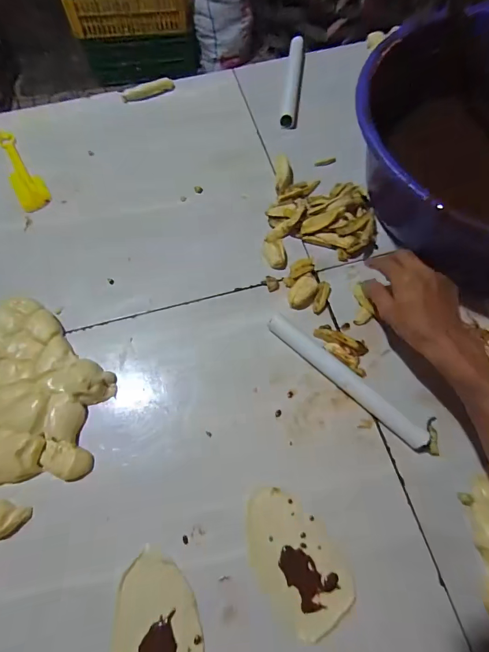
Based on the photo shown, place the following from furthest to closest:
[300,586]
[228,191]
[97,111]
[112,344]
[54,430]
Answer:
[228,191] → [97,111] → [112,344] → [54,430] → [300,586]

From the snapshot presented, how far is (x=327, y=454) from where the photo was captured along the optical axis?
1.345 feet

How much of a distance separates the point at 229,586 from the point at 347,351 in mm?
299

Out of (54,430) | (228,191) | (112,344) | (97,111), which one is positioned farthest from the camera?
(228,191)

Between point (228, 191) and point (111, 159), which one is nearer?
point (111, 159)

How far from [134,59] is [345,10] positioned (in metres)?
1.251

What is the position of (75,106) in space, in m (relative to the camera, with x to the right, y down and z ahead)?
(-0.295, -0.384, 0.595)

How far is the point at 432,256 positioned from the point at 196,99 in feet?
1.842

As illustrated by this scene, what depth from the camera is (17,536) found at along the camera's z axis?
1.237ft

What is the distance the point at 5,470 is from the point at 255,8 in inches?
99.99

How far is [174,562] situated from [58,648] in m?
0.143

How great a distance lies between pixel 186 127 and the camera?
28.02 inches

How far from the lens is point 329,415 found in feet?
1.404

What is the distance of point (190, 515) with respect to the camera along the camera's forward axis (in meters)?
0.385

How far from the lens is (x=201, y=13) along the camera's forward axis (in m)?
1.863

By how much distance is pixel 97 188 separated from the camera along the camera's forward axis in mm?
634

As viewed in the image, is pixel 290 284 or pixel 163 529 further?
pixel 290 284

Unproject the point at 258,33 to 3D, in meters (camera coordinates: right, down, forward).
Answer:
(0.085, -1.751, 2.040)

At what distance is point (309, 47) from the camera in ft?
6.682

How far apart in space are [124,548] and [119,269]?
480 mm

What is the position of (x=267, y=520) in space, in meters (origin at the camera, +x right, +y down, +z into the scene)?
(0.026, 0.218, 0.382)

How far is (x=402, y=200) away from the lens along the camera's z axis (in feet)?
1.619
